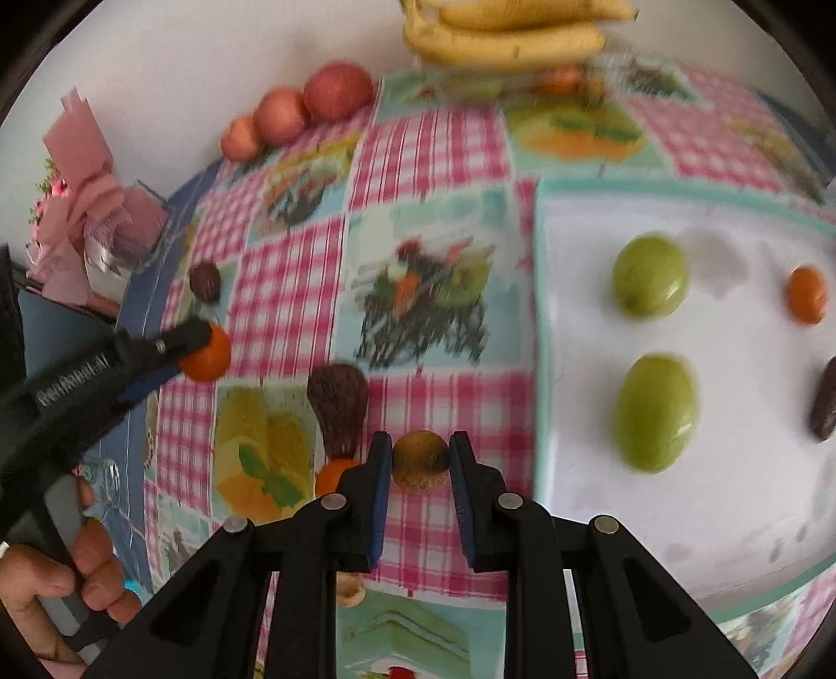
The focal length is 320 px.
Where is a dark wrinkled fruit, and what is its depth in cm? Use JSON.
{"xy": [338, 390], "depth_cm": 15.5}
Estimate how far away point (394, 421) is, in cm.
16.9
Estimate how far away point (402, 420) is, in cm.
16.7
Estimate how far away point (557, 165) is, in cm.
16.2
